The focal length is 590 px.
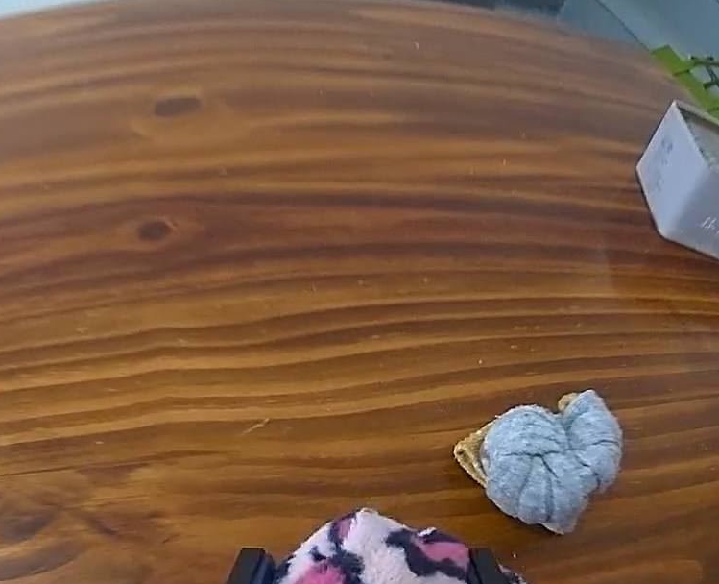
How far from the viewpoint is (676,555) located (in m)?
0.190

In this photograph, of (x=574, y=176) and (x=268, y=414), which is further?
(x=574, y=176)

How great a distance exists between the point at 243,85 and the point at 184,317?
190 mm

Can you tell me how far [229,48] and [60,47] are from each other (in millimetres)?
130

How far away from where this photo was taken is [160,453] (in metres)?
0.189

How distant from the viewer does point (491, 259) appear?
0.918 ft

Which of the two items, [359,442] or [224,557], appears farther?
[359,442]

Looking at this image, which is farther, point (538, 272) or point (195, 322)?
point (538, 272)

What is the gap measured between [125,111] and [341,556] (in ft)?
1.011

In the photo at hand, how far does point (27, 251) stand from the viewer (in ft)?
0.794

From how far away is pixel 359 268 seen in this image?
26.1cm

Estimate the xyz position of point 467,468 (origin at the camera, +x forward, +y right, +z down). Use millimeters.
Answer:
(195, 38, 60)

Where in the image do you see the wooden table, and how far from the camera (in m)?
[69,313], 0.223 m

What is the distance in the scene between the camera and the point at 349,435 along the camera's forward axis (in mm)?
205

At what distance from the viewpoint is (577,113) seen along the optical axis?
16.15 inches

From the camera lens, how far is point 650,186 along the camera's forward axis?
347 millimetres

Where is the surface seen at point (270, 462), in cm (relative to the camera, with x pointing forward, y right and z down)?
(19.4, -3.1, 5.7)

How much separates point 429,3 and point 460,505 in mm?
474
